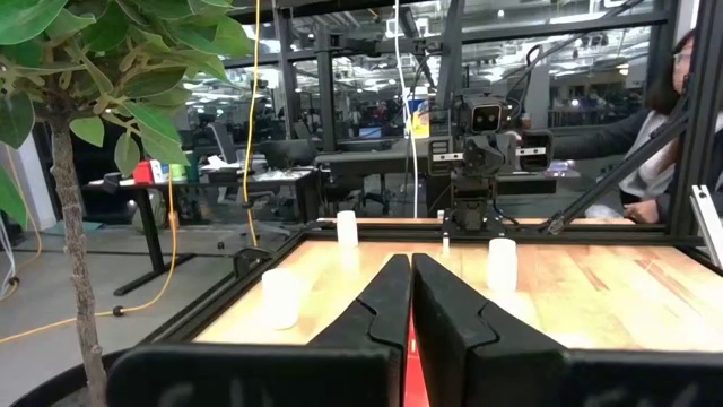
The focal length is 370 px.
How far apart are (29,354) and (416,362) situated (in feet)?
8.315

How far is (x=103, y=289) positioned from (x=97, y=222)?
185.2cm

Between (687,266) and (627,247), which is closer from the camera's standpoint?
(687,266)

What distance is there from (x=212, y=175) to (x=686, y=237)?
237.1cm

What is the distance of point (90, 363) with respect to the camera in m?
0.220

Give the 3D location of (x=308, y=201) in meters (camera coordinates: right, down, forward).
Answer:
(-0.408, -0.038, 2.678)

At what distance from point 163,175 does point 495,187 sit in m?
2.276

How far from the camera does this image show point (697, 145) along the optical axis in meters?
0.606

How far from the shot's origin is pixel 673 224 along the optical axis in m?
0.653

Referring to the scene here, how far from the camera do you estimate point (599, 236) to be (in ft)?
2.291

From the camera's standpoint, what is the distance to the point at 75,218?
0.206 meters

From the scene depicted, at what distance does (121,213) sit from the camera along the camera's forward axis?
4071 millimetres

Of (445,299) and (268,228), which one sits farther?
(268,228)

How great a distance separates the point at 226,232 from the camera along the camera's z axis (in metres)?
3.655

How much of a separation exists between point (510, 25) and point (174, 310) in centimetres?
356.8

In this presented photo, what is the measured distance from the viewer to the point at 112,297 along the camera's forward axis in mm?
2584

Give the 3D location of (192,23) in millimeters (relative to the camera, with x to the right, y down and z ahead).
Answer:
(-95, -101, 199)

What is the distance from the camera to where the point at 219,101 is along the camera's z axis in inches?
140.91

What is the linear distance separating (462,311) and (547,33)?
154.16 inches

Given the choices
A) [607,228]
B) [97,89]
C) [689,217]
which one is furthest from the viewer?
[607,228]

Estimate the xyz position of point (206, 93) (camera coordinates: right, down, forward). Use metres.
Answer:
(-1.562, -1.119, 3.580)

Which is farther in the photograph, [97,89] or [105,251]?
[105,251]

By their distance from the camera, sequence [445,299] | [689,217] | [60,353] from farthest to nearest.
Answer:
1. [60,353]
2. [689,217]
3. [445,299]
